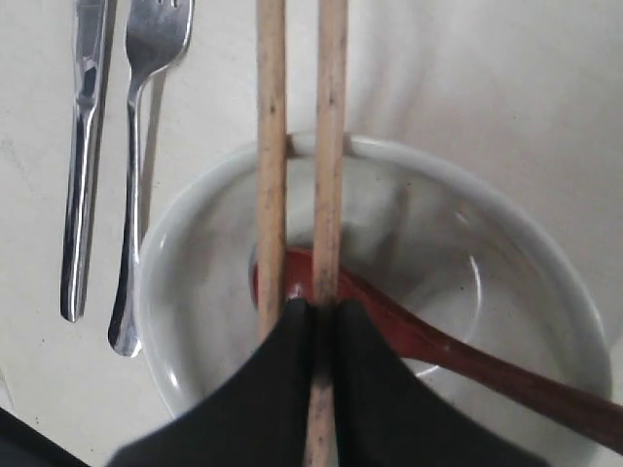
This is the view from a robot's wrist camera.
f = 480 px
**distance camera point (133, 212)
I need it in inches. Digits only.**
8.1

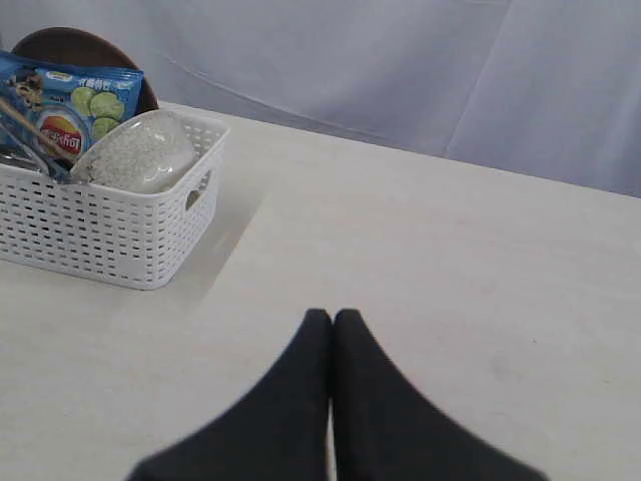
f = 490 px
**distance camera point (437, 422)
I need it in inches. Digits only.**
2.8

